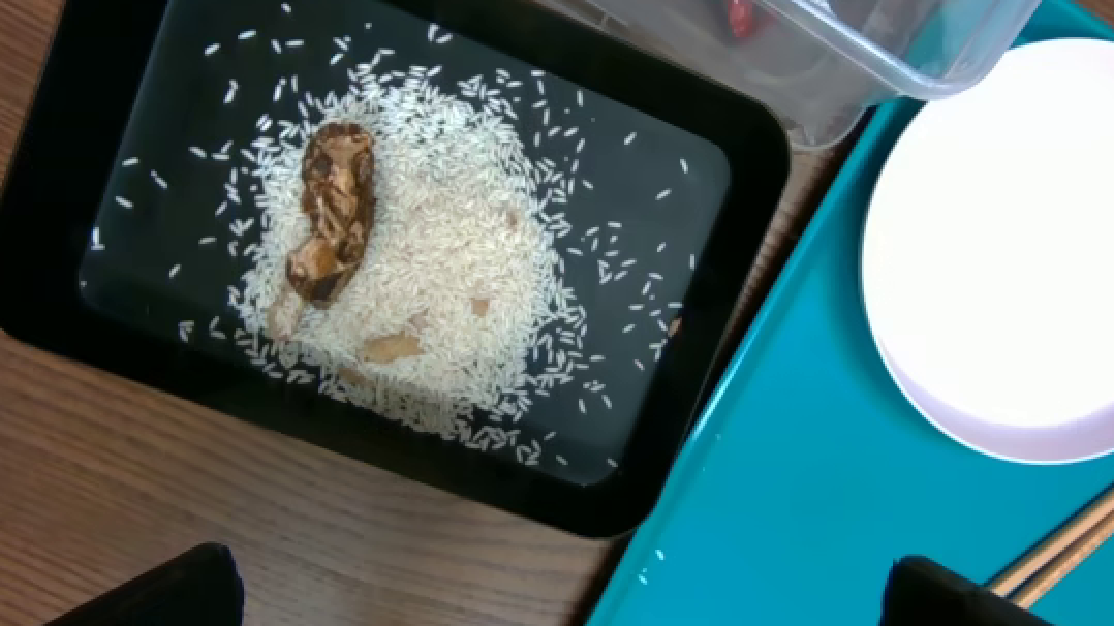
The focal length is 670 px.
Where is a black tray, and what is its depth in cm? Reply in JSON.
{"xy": [133, 85], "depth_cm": 27.2}
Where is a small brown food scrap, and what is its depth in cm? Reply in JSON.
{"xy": [389, 350], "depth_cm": 29.1}
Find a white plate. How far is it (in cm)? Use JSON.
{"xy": [1042, 253], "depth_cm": 31.0}
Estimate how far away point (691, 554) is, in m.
0.32
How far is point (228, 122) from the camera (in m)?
0.28
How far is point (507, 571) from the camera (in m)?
0.31
